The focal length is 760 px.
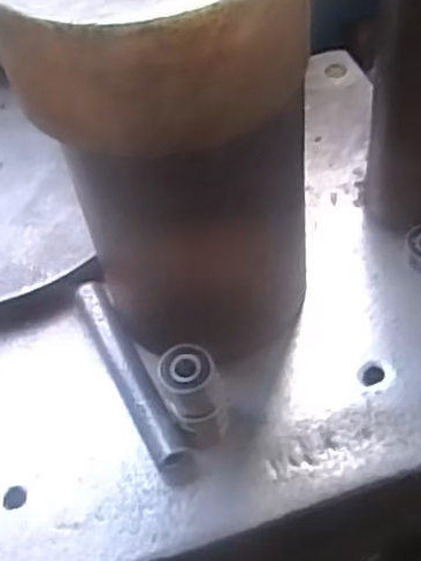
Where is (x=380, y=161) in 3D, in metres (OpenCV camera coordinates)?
(0.114, -0.080, 0.505)

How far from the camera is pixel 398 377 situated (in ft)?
1.51

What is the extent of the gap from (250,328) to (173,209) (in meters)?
0.10

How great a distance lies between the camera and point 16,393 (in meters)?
0.48

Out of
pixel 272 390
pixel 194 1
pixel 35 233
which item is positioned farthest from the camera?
pixel 35 233

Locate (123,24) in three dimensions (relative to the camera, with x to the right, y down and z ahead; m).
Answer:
(-0.032, -0.096, 0.284)

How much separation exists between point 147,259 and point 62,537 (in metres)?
0.16

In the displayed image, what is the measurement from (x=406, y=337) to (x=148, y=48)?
27.0 centimetres

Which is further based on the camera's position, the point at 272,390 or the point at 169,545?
the point at 272,390

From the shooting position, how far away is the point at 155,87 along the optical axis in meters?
0.30

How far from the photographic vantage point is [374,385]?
18.11 inches

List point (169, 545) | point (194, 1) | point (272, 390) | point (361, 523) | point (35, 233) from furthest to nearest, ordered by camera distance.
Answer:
point (361, 523), point (35, 233), point (272, 390), point (169, 545), point (194, 1)

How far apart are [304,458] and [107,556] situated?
0.399 feet

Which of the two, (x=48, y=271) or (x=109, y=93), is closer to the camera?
(x=109, y=93)

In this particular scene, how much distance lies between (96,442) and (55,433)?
2.7cm

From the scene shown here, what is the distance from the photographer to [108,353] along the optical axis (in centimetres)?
47.3

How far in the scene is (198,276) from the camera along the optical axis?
16.46 inches

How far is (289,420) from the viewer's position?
0.45 m

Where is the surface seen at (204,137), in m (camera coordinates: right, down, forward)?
(-0.003, -0.064, 0.337)

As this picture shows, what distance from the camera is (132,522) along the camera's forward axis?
1.384 ft

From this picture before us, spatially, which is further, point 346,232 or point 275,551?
point 275,551

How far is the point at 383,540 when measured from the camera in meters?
0.74

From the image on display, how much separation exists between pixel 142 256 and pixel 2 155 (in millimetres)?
227
